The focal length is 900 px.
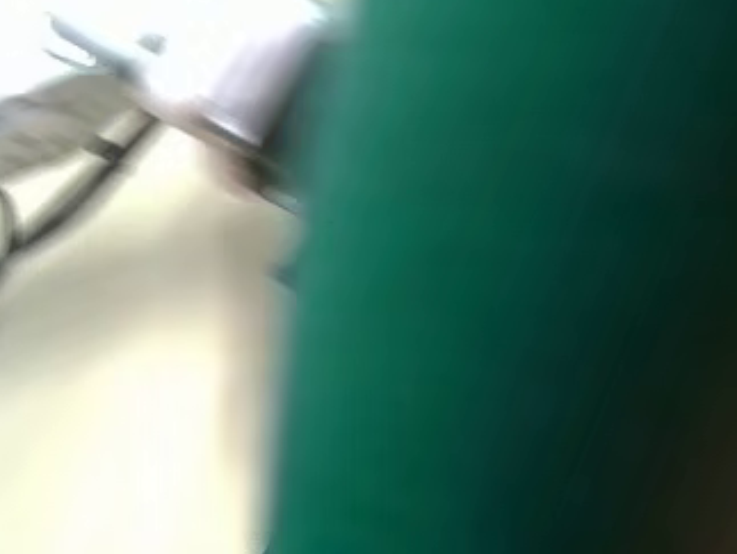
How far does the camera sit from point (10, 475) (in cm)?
32.5

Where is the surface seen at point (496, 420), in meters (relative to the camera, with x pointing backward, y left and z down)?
(-0.057, -0.008, 0.009)

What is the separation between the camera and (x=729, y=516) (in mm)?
64

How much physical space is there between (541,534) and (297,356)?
1.07 inches

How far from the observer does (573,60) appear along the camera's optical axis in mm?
54

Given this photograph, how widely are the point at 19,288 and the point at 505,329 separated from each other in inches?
15.12

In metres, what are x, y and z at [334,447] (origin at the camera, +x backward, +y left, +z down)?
(-0.062, 0.002, 0.012)

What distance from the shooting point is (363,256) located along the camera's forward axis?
0.06 meters

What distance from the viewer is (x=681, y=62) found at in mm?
54

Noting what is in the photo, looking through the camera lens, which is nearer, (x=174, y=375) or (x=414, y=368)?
(x=414, y=368)

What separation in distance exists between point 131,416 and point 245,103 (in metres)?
0.13

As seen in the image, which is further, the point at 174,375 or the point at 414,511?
the point at 174,375

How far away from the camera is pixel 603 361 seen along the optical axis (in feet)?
0.19

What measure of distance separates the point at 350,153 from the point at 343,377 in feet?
0.05

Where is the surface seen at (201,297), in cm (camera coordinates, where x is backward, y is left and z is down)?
(-35.9, 6.6, 0.9)

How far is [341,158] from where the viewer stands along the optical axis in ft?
0.21

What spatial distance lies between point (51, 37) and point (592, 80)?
0.854 ft

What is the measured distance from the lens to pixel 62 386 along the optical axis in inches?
13.74

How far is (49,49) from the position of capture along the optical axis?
0.28 meters
